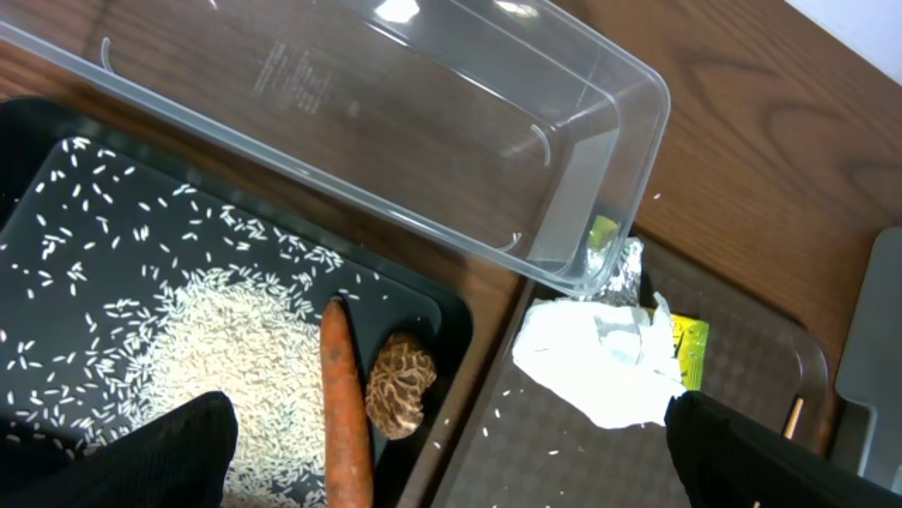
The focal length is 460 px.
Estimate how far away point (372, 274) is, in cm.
30.0
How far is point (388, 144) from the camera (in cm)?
30.4
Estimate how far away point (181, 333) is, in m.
0.268
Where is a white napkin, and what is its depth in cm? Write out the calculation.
Pixel: (594, 350)
Opposite edges: (522, 369), (676, 358)
Apparent size = √((676 - 522)² + (369 - 358)²) = 154 px
Actual size ≈ 10.7 cm
Distance = focal length · actual size / apparent size = 460 · 10.7 / 154 = 32.0 cm
